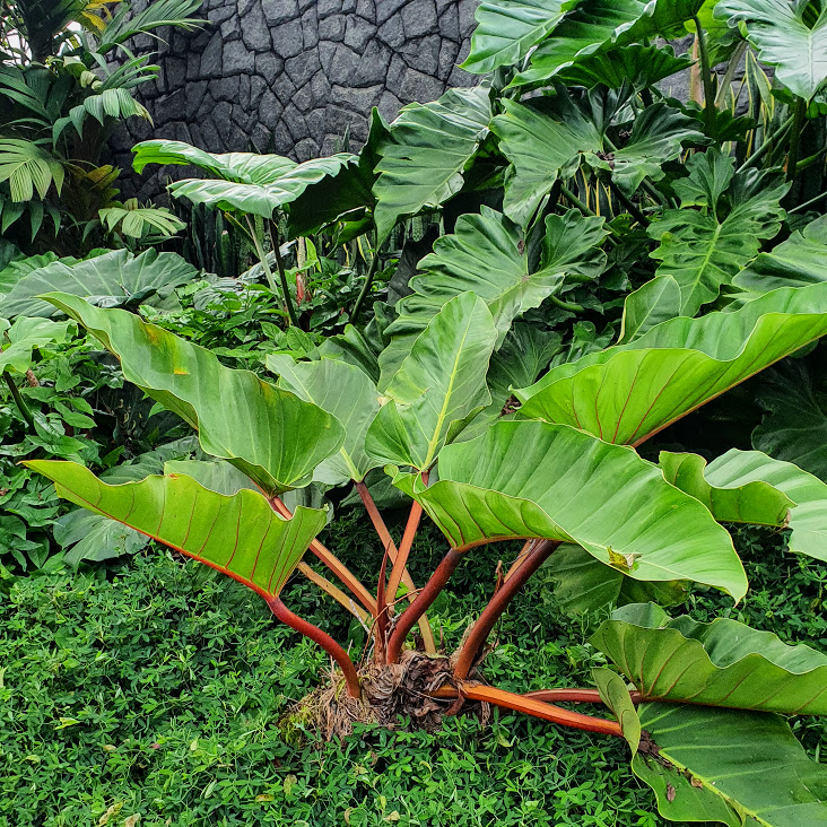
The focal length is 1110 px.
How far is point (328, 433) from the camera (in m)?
1.81
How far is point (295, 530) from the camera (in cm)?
159.8
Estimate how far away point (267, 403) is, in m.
1.86
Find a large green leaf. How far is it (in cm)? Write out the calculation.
Location: (574, 503)
Opposite edges: (398, 476), (733, 550)
Apparent size = √((733 − 398)² + (550 − 476)²) = 343 px
True size ≈ 46.2 cm
Distance from the camera = focal length × true size ÷ apparent size = 1110 × 46.2 ÷ 343 = 149.5 cm
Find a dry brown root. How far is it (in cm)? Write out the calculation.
Location: (380, 699)
Opposite edges: (278, 724), (486, 704)
Apparent size = √((486 − 278)² + (724 − 704)²) = 209 px
True size ≈ 33.5 cm
Distance from the camera = focal length × true size ÷ apparent size = 1110 × 33.5 ÷ 209 = 177.9 cm
